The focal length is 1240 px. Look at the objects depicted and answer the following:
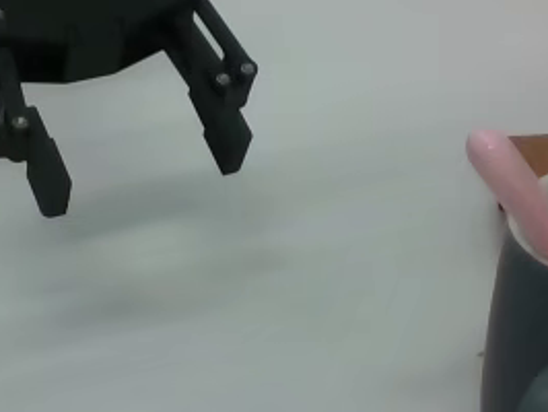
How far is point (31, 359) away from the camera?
450 mm

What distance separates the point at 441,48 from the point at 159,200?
0.230 meters

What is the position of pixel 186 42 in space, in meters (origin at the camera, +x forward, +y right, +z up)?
(0.473, -0.033, 0.062)

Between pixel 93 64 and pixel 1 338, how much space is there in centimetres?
11.0

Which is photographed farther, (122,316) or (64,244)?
(64,244)

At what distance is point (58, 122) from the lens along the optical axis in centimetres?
66.3

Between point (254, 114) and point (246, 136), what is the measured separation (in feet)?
0.556

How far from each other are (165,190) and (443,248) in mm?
140

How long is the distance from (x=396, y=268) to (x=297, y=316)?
5.1 cm

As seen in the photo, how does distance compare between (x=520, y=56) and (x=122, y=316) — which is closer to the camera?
(x=122, y=316)

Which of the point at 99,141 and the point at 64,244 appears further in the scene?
the point at 99,141

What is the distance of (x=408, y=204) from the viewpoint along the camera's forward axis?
21.41 inches

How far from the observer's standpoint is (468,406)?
0.406m

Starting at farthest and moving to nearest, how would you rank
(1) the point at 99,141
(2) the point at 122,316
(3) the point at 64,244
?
(1) the point at 99,141, (3) the point at 64,244, (2) the point at 122,316

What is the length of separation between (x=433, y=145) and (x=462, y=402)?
21.3 cm

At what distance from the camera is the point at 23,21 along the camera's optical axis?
1.404ft

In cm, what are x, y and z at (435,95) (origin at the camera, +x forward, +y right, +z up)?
(65.5, 8.3, 5.7)

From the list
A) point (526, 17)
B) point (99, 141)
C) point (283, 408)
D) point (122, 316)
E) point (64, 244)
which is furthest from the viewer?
point (526, 17)

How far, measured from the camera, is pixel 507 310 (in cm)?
32.9

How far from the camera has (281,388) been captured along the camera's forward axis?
422mm

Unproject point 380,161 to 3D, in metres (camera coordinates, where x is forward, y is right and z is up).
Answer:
(0.587, 0.049, 0.021)

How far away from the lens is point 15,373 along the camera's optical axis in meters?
0.442

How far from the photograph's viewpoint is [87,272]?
508 mm
